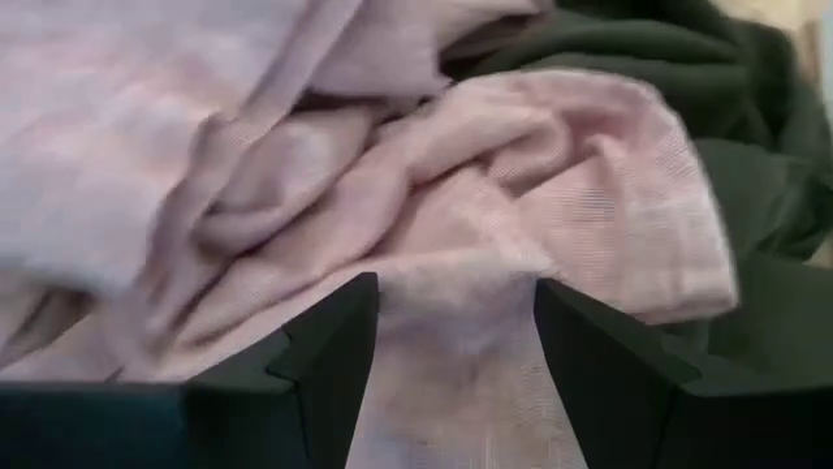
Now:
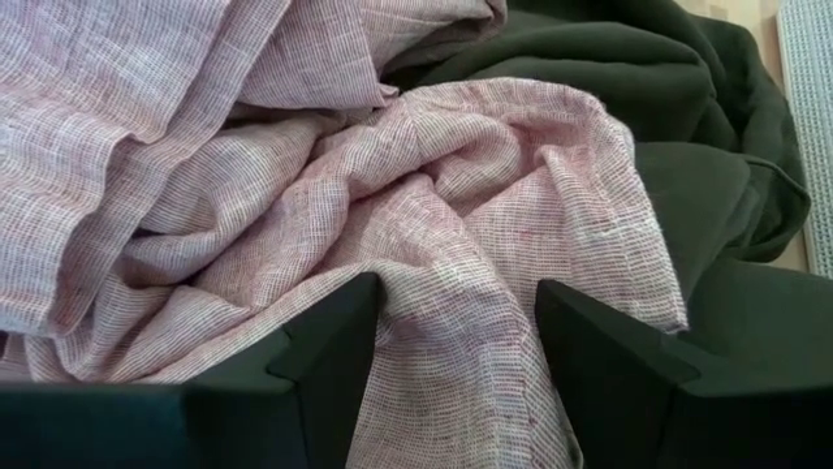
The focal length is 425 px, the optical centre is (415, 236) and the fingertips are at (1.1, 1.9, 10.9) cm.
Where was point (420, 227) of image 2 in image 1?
[472, 212]
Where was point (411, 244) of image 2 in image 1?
[464, 227]
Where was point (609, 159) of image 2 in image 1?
[662, 146]
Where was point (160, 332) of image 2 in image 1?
[223, 301]
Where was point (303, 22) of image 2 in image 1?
[373, 16]
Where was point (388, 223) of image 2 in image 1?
[442, 207]
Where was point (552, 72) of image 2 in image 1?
[595, 68]
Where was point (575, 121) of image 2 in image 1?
[628, 111]
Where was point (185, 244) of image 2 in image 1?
[248, 220]
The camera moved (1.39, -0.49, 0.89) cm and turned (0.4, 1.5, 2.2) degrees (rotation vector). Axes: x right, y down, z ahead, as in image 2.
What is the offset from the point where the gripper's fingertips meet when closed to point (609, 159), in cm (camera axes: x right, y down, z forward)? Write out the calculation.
Same point in image 1: (662, 146)
Lens distortion: small
Corrected for the turn = (662, 146) rotated by (-0.4, -1.5, -2.2) degrees = (643, 141)
Parallax in x = 643 - 609 = 34 px
Pixels from centre = 643 - 415 = 228 px
Depth = (focal length * move right - pixels from centre * move ahead) / parallax = (425 * 1.39 - 228 * 0.89) / 34 = (590.75 - 202.92) / 34 = 387.83 / 34 = 11.4 cm
Right of the camera = (x - centre x) * depth / focal length = (609 - 415) * 11.4 / 425 = 5.2 cm
Down from the camera = (y - centre y) * depth / focal length = (159 - 236) * 11.4 / 425 = -2.1 cm
From the fingertips = (right, down, depth) - fingertips = (5.2, -2.1, 11.4) - (1.1, 1.9, 10.9) = (4.1, -4.0, 0.5) cm
If I closed now, would that point be between the fingertips? no
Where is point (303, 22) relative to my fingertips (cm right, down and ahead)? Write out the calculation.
Same point in image 1: (373, 16)
Lens distortion: small
Corrected for the turn = (373, 16) rotated by (-0.4, -1.5, -2.2) degrees = (354, 21)
Parallax in x = 354 - 303 = 51 px
Pixels from centre = 354 - 415 = -61 px
Depth = (focal length * move right - pixels from centre * move ahead) / parallax = (425 * 1.39 - (-61) * 0.89) / 51 = (590.75 - (-54.29)) / 51 = 645.04 / 51 = 12.6 cm
Right of the camera = (x - centre x) * depth / focal length = (303 - 415) * 12.6 / 425 = -3.3 cm
Down from the camera = (y - centre y) * depth / focal length = (22 - 236) * 12.6 / 425 = -6.3 cm
From the fingertips = (right, down, depth) - fingertips = (-3.3, -6.3, 12.6) - (1.1, 1.9, 10.9) = (-4.4, -8.2, 1.7) cm
If I closed now, would that point be between the fingertips? no
